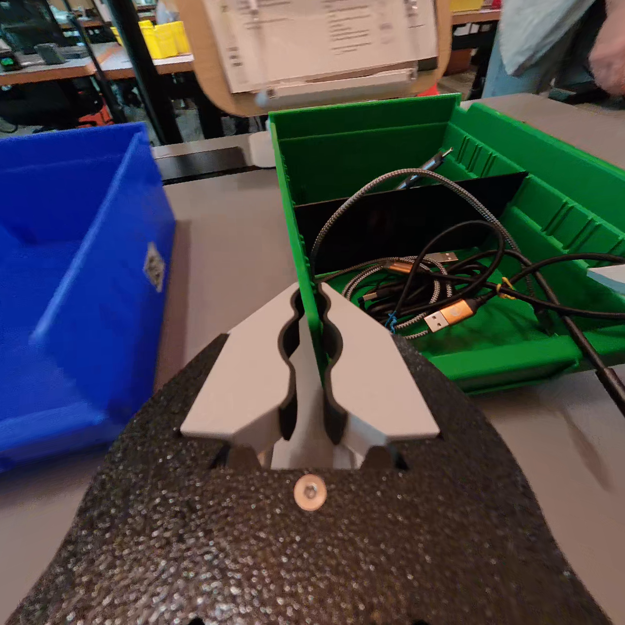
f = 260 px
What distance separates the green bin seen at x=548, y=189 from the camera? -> 198 millimeters.
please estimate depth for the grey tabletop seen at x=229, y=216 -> 343 millimeters.
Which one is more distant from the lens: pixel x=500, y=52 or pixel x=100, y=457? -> Pixel x=500, y=52.
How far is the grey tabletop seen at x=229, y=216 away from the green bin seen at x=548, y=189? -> 323 millimeters.
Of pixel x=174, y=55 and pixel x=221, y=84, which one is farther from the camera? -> Pixel x=174, y=55.
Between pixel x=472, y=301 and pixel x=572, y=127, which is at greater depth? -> Pixel x=572, y=127.
